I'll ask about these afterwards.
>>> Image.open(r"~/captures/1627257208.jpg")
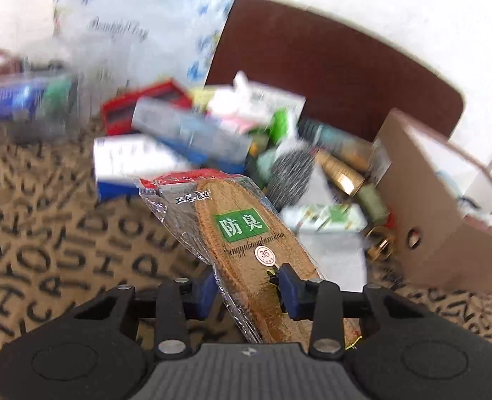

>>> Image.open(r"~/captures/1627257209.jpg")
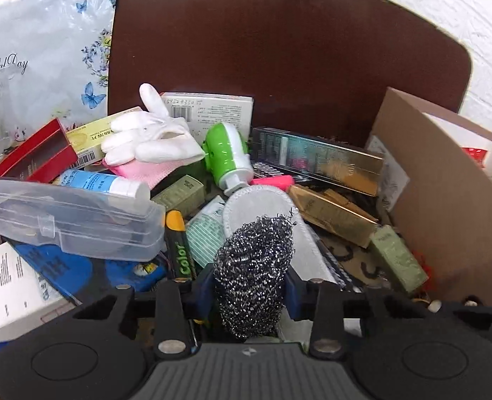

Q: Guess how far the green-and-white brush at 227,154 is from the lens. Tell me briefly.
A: Close to 228 mm.
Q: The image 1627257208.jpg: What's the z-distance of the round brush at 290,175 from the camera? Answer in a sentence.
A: The round brush at 290,175 sits about 286 mm away.
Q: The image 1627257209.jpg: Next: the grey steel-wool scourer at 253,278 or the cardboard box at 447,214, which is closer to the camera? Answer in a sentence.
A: I'd say the grey steel-wool scourer.
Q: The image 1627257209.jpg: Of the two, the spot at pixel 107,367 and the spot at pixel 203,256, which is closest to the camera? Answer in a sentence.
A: The spot at pixel 107,367 is nearer the lens.
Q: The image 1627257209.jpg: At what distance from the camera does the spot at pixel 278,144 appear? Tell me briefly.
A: 271 mm or so.
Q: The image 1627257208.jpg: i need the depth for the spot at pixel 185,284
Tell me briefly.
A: 101 mm or so.
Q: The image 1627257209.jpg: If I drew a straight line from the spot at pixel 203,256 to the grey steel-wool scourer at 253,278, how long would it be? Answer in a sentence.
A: My estimate is 66 mm.
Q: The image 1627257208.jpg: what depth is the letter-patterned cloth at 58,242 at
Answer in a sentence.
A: I'd say 195 mm.
